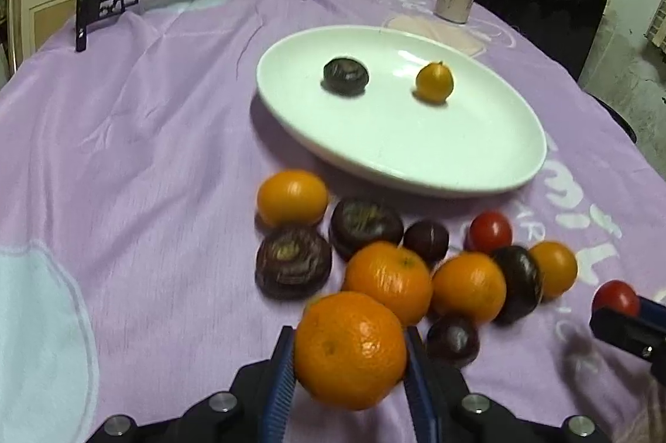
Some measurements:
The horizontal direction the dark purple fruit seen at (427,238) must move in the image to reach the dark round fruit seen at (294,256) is left.
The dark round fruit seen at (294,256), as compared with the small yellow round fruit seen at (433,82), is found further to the left in the image.
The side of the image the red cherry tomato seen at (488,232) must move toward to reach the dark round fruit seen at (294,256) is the left.
